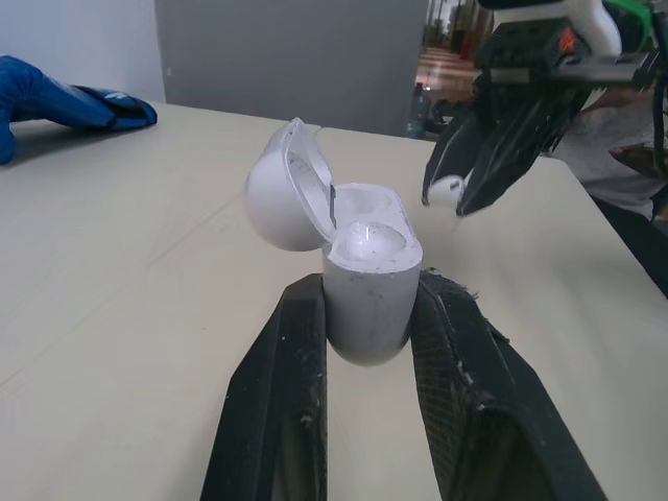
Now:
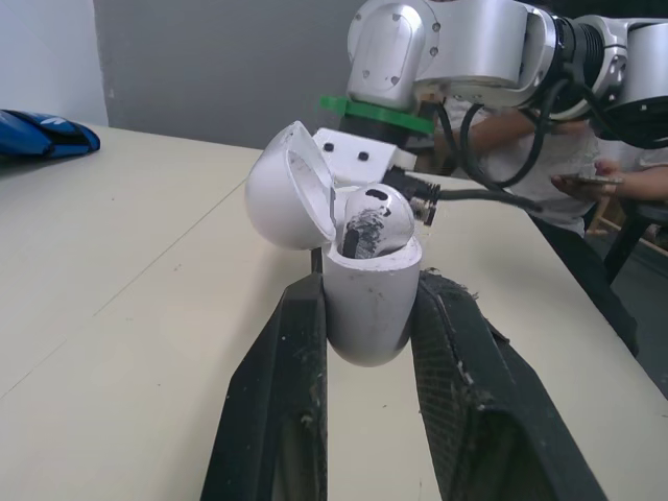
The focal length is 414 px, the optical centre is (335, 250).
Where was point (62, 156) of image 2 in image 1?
[123, 128]
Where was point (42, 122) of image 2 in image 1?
[106, 96]
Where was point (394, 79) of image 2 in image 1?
moved
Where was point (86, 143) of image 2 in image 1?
[144, 117]
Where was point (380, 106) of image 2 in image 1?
moved
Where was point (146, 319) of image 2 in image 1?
[196, 276]
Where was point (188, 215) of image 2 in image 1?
[237, 183]
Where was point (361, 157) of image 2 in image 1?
moved
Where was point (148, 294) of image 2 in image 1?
[199, 254]
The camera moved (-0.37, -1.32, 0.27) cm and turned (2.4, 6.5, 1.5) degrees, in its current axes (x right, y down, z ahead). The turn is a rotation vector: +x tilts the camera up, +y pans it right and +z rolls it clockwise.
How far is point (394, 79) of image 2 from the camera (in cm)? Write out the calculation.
Same point in image 1: it moved, so can't triangulate
Depth by eye ≈ 24.5 cm
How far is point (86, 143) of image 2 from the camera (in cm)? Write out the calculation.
Same point in image 1: (144, 117)
Lens distortion: small
Without the rotation = (144, 117) rotated by (-2.4, -6.5, -1.5) degrees = (83, 134)
Disparity in y = 134 − 143 = -9 px, too small to triangulate
Depth by eye ≈ 54.7 cm
